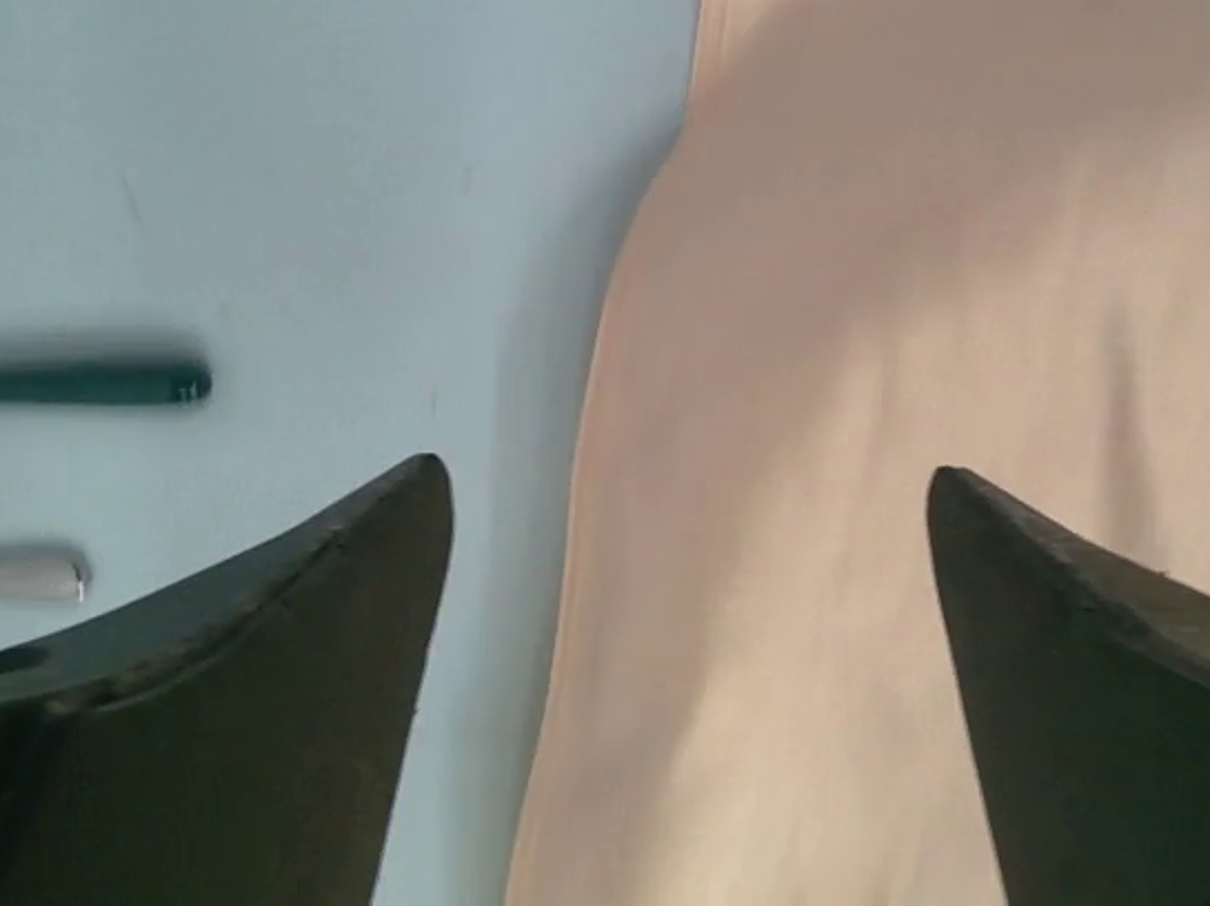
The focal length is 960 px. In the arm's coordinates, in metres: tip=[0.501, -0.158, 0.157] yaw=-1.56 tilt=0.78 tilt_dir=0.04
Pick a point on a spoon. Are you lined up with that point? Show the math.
Spoon: at (116, 383)
Spot straight below the gripper: (703, 391)
Gap right in the image ≈ -0.180 m
Gap up in the image ≈ 0.003 m
Image right, in the arm's axes = (cos(yaw), sin(yaw)) = (cos(-1.56), sin(-1.56)) = (0.011, -1.000)
Image up, in the arm's axes = (-sin(yaw), cos(yaw)) = (1.000, 0.011)
Move = gap right × image right + gap up × image up = -0.180 × (0.011, -1.000) + 0.003 × (1.000, 0.011) = (0.001, 0.180) m
New position = tip + move = (0.501, -0.158) + (0.001, 0.180) = (0.502, 0.022) m
Length of the move = √(0.001² + 0.180²) = 0.180 m
Lined up (within 0.02 m)? 0.180 ≥ 0.02, so no
